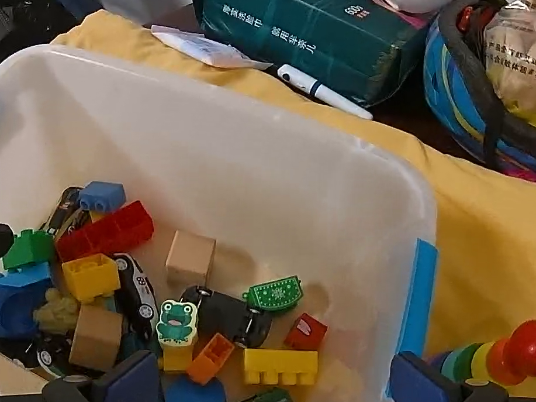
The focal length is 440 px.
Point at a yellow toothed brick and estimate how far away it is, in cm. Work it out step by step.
Location: (280, 365)
Opposite edges: (242, 366), (318, 369)
Size in the image = sqrt((318 - 242)**2 + (369 - 366)**2) = 76 px
Real size ~ 4.8 cm
Depth = focal length * real size / size in the image = 440 * 4.8 / 76 = 27.8 cm
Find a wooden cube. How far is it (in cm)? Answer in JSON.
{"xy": [190, 257], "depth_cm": 28.3}
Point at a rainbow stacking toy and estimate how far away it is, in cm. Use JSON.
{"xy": [508, 344], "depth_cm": 21.1}
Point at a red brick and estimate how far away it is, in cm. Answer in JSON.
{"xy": [104, 230], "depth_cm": 28.9}
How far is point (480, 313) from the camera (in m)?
0.308
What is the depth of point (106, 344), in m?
0.244
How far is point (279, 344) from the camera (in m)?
0.290
